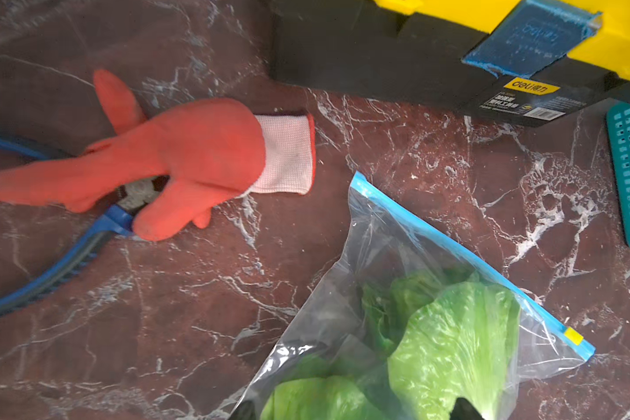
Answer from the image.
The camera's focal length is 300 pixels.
> In image coordinates where y increases downward, which object has the smaller y value: the yellow slider seen at <573, 335> or the red work glove seen at <187, 154>?
A. the red work glove
B. the yellow slider
A
> From the camera's view, if a tape measure were pulled out from the gripper to reach the red work glove seen at <187, 154>, which way would it extend, right or left?
A. left
B. right
A
> If the gripper moved sideways into the yellow slider seen at <573, 335>, which side of the gripper, right or left, would lead into the contact, as the camera sees it?
A. right
B. left
A
> Which direction word would mislead someone about where the yellow slider seen at <573, 335> is relative to the red work glove seen at <187, 154>, left or right?
A. right
B. left
B
